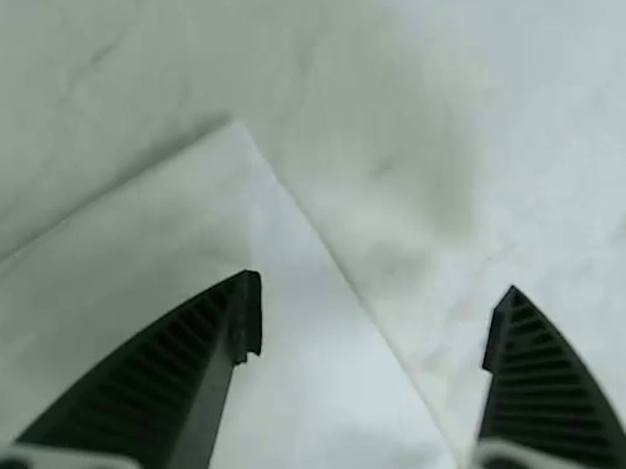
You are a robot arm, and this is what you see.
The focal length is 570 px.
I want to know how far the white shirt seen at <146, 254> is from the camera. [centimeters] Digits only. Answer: 14.1
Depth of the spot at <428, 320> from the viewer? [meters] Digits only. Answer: 0.146
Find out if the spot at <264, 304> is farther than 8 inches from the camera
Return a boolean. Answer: False
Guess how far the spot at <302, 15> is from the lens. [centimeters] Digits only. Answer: 12.4
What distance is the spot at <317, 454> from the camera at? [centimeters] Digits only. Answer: 15.7
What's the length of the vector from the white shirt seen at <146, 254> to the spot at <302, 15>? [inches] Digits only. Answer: 2.7
